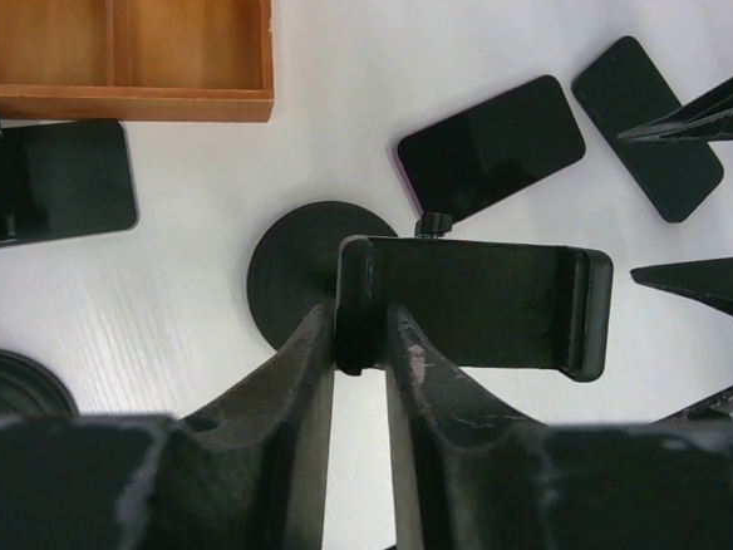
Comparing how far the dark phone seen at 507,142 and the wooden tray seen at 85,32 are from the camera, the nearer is the wooden tray.
